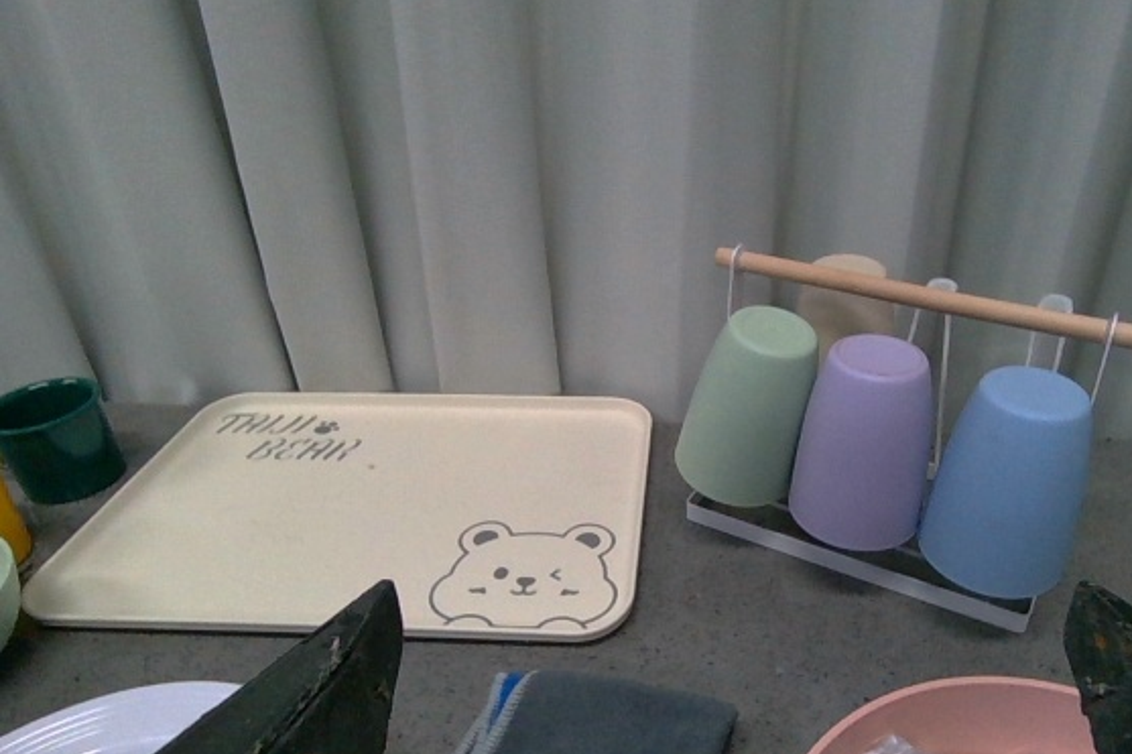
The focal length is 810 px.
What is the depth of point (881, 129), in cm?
56.5
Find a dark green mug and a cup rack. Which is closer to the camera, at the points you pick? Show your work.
Dark green mug: at (61, 452), depth ≈ 58.4 cm
Cup rack: at (901, 572), depth ≈ 49.8 cm
Comparison: 49.8 < 58.4
Answer: cup rack
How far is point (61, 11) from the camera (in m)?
0.53
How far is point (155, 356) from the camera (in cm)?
71.1
